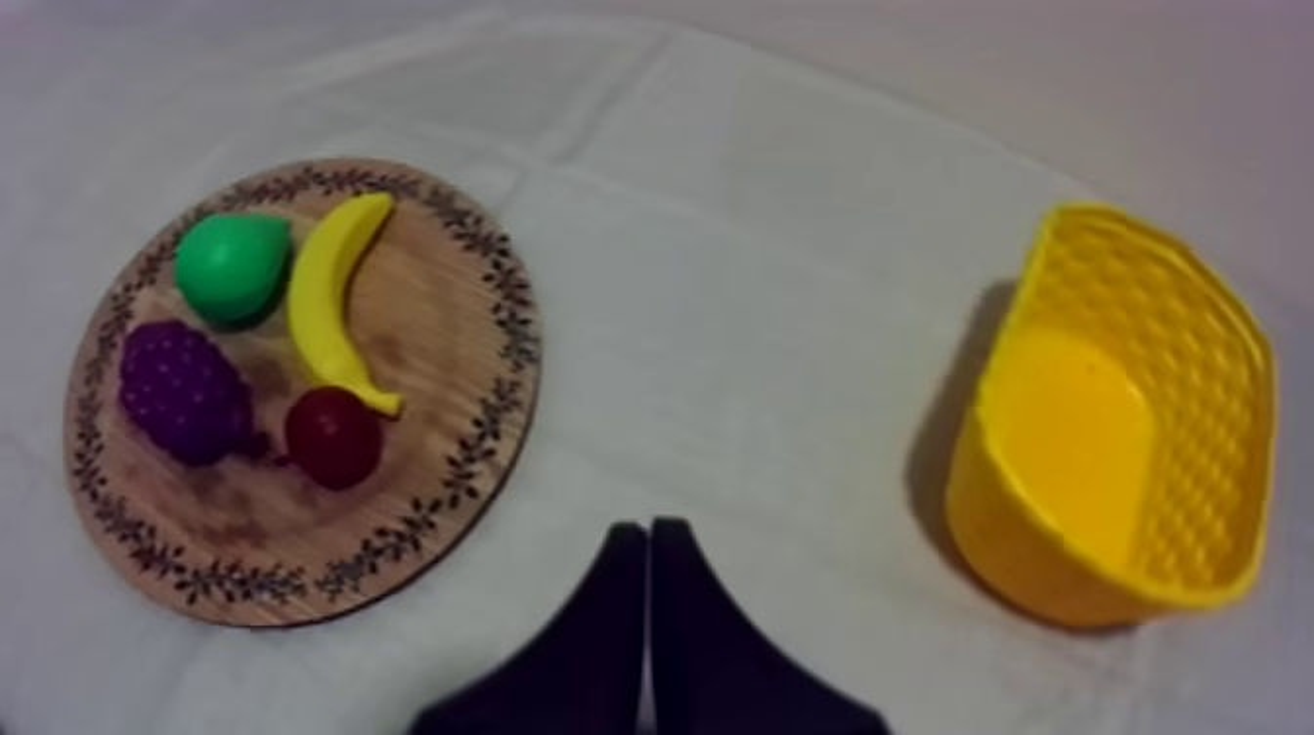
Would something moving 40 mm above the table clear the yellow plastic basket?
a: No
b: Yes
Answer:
a: No
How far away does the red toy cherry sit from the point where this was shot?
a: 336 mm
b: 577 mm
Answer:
a: 336 mm
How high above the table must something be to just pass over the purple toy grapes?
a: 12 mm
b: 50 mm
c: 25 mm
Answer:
b: 50 mm
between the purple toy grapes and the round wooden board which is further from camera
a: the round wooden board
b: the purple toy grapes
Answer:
a: the round wooden board
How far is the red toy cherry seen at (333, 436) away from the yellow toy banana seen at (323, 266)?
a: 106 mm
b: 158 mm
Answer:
a: 106 mm
